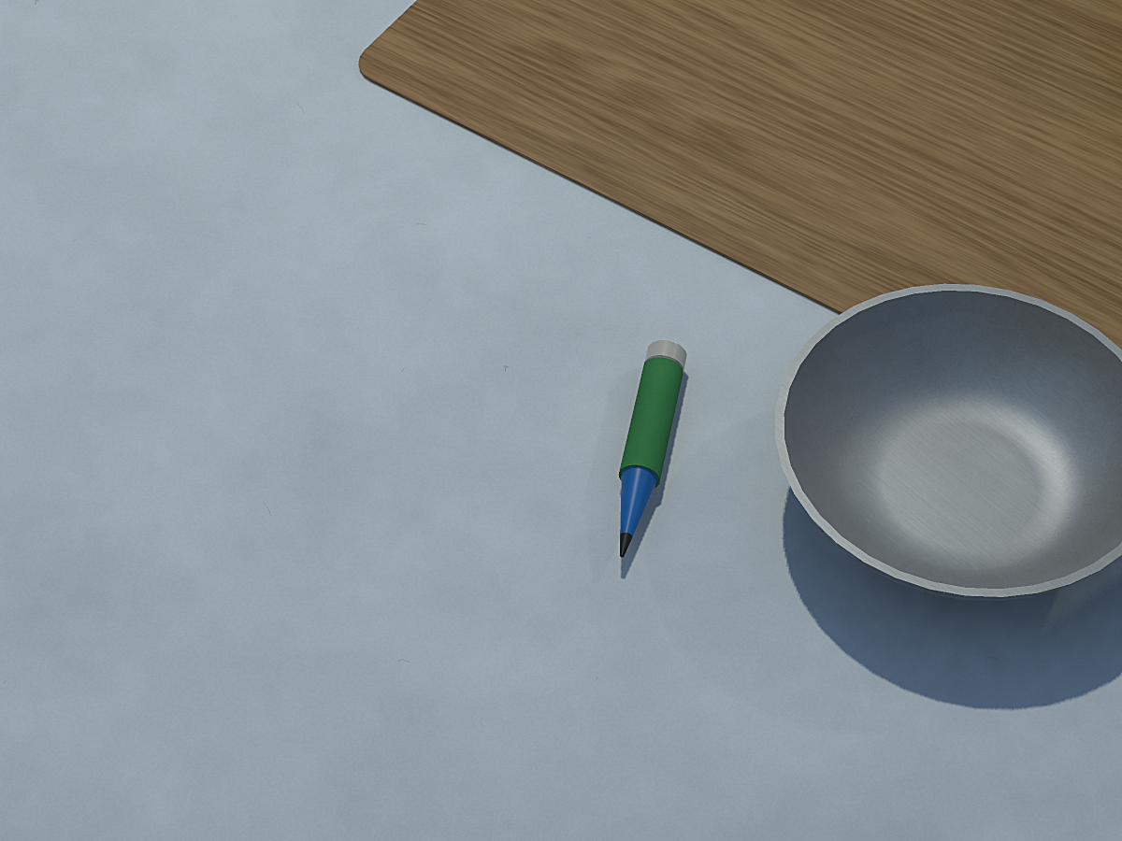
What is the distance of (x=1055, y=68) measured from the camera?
0.93 metres

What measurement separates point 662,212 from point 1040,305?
0.484 ft

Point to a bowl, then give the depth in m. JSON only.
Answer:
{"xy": [959, 440], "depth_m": 0.819}

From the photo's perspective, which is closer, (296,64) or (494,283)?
(494,283)

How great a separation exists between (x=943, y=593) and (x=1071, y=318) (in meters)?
0.12

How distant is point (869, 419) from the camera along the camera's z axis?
0.82 metres

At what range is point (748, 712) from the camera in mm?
760

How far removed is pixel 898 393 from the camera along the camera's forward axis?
82.6 centimetres

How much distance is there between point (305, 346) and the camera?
0.85 m

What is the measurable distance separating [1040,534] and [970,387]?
0.06 metres

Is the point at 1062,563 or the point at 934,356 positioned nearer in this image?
the point at 1062,563

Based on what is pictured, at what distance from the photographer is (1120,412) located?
803 millimetres

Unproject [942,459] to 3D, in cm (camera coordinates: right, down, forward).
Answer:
(12.8, 1.3, 81.4)

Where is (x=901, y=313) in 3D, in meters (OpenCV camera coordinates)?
(0.116, -0.036, 0.823)

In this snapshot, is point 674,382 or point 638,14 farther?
point 638,14

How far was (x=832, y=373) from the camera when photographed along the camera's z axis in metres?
0.81

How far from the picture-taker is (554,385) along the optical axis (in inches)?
33.09

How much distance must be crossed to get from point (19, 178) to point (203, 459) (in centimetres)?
15.3
